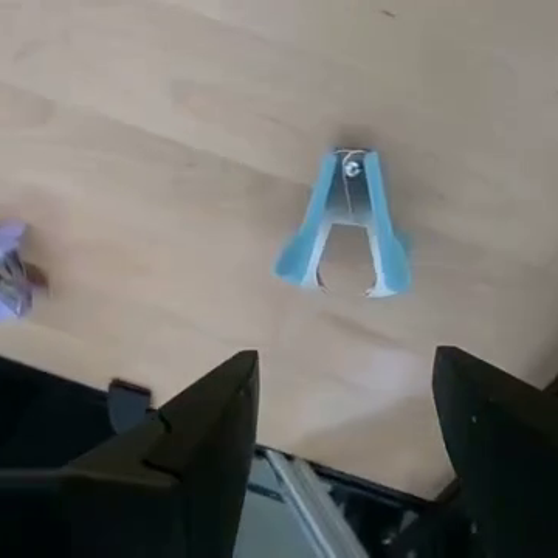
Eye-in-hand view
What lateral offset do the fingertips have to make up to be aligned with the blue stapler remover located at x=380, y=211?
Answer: 0.019 m to the right
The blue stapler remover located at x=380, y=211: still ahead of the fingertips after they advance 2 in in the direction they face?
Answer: yes
